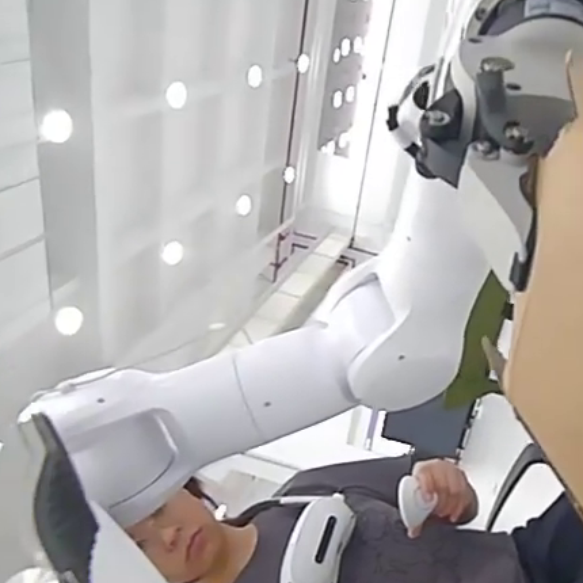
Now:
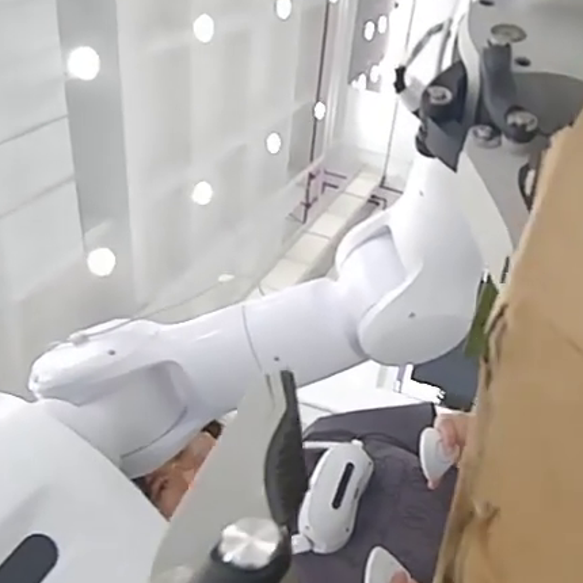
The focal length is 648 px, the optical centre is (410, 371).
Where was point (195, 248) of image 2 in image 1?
[165, 308]
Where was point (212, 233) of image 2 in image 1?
[181, 292]
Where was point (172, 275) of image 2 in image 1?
[141, 333]
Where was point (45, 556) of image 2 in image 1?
out of view
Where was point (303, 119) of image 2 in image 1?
[272, 183]
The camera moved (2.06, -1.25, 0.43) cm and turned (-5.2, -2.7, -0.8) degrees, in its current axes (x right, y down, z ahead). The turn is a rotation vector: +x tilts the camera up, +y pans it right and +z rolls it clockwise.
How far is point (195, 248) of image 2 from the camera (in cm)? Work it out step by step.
Same point in image 1: (165, 308)
Lens distortion: small
Corrected for the turn = (165, 308) rotated by (5.2, 2.7, 0.8) degrees = (198, 246)
Parallax in x = 198 - 195 = 3 px, too small to triangulate
Depth by eye ~ 645.8 cm
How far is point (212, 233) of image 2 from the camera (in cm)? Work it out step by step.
Same point in image 1: (181, 292)
Lens distortion: small
Corrected for the turn = (181, 292) rotated by (5.2, 2.7, 0.8) degrees = (213, 230)
Parallax in y = 230 - 233 = -3 px, too small to triangulate
Depth by eye ~ 661.6 cm
